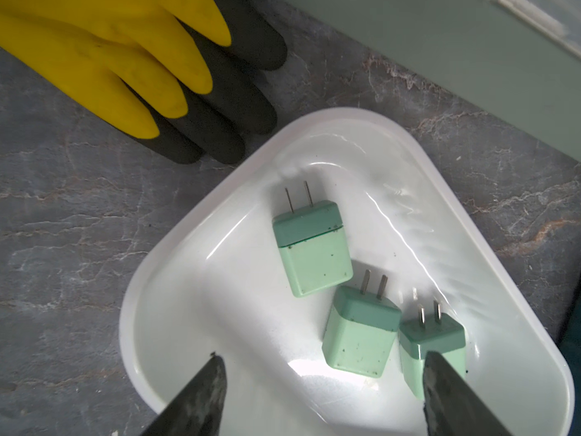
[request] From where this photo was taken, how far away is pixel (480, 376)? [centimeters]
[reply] Approx. 20.5 cm
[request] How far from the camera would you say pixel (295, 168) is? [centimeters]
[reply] Approx. 18.5 cm
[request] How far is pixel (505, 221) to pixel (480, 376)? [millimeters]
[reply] Approx. 118 mm
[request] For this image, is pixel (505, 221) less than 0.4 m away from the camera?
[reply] Yes
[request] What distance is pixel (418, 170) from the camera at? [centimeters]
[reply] Approx. 12.8 cm
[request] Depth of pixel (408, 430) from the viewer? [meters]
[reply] Approx. 0.210 m
